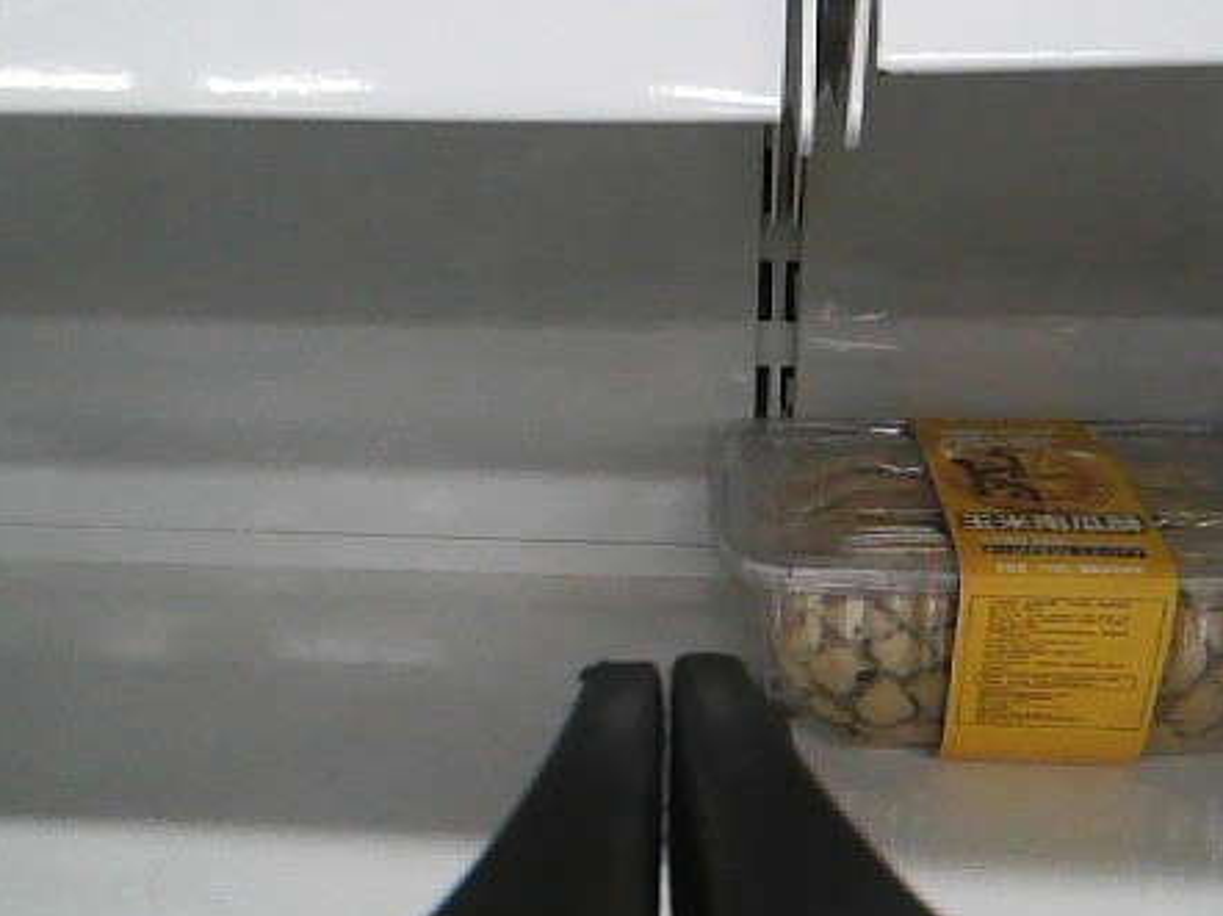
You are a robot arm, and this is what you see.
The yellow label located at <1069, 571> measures seven centimetres across.
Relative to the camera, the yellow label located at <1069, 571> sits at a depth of forty-six centimetres.
